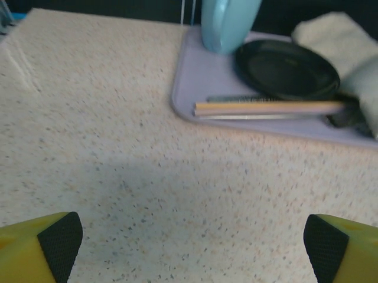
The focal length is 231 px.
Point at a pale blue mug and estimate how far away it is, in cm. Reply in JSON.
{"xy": [227, 24], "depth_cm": 31.6}
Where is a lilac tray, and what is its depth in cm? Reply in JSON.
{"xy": [200, 88], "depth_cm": 30.3}
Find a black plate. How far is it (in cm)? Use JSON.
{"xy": [287, 67], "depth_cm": 33.9}
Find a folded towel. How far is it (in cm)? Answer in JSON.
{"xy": [343, 41], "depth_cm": 36.0}
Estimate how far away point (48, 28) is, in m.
0.364
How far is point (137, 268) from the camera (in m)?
0.177
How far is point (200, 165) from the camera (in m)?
0.240
